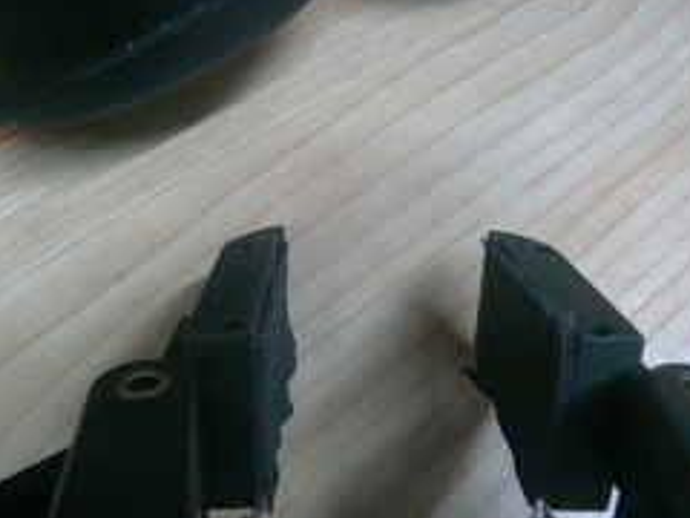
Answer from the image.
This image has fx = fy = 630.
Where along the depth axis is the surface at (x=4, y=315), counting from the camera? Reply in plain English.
I'd say 10.9 cm.
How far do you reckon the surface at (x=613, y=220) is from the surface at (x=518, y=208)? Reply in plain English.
About 1.9 cm.
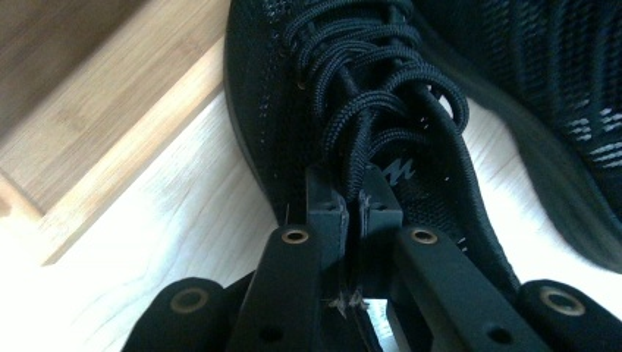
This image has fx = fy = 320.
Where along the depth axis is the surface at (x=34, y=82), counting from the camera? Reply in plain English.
I'd say 20.0 cm.
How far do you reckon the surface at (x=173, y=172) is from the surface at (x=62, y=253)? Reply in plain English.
About 8.1 cm.
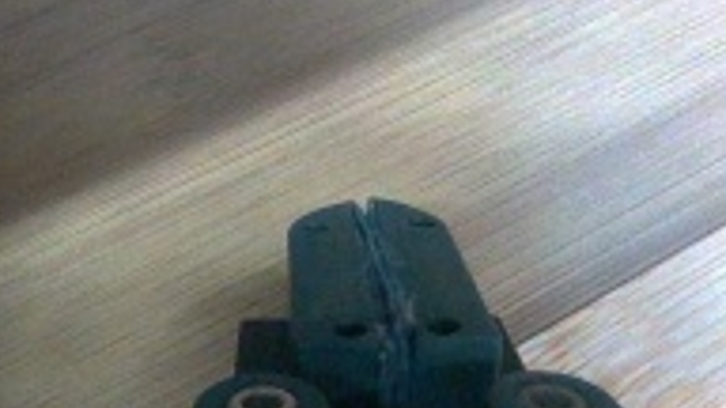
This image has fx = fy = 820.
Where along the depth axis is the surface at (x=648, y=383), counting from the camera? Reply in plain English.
I'd say 10.6 cm.
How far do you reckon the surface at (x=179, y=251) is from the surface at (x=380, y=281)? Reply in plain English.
About 4.9 cm.
